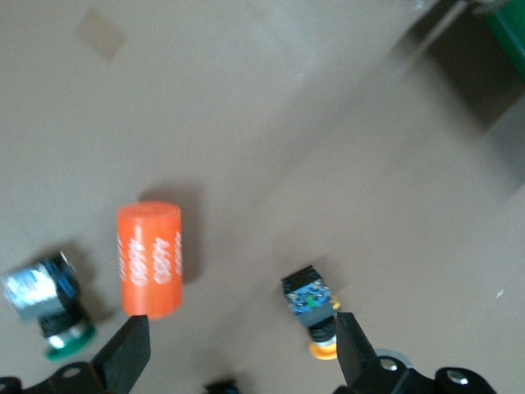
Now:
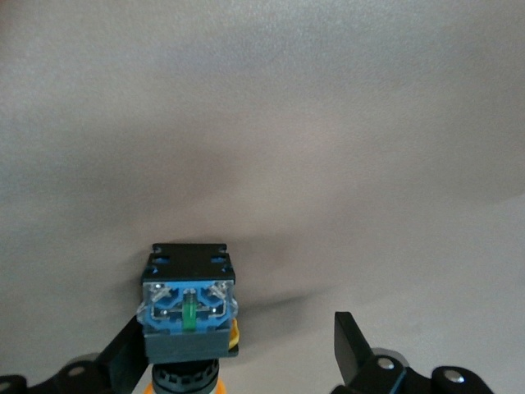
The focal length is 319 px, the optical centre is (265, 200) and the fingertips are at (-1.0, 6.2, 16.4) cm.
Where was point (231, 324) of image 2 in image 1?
[330, 297]
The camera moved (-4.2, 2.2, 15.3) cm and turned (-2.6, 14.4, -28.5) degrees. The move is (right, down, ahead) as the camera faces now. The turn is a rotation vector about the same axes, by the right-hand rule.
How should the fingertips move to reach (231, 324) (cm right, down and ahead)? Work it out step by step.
Same point in image 1: (330, 297)
Lens distortion: small
Corrected for the turn = (330, 297) rotated by (2.6, -14.4, 28.5) degrees = (202, 281)
Shift in y = 281 − 324 = -43 px
Pixels from centre = 281 − 200 = 81 px
Depth = (focal length × move down − pixels from centre × move ahead) ÷ shift = (319 × 2.2 − 81 × 15.3) ÷ (-43) = (701.8 − 1239.3) ÷ (-43) = -537.5 ÷ (-43) = 12.5 cm
Right of the camera = (x − centre x) × depth ÷ focal length = (231 − 265) × 12.5 ÷ 319 = -1.3 cm
Down from the camera = (y − centre y) × depth ÷ focal length = (324 − 200) × 12.5 ÷ 319 = 4.9 cm
Offset = (right, down, depth) − fingertips = (-1.3, 4.9, 12.5) − (-1.0, 6.2, 16.4) = (-0.3, -1.3, -3.9) cm
Between the fingers? maybe
